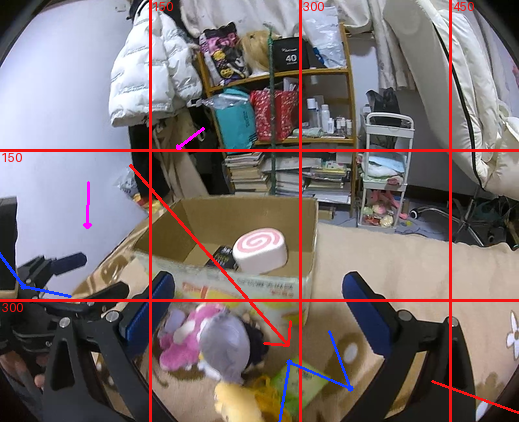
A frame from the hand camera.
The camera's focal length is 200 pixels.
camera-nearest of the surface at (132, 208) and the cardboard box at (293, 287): The cardboard box at (293, 287).
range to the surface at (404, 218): 88.7 cm.
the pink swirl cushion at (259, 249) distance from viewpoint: 29.0 cm.
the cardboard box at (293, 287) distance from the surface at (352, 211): 92.3 cm.
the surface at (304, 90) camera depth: 86.5 cm.
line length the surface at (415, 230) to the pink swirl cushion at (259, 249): 96.8 cm.
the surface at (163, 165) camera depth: 100.2 cm.
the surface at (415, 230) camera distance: 80.8 cm.
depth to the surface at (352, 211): 97.4 cm.
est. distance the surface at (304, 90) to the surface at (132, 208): 125.3 cm.
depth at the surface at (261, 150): 100.9 cm.
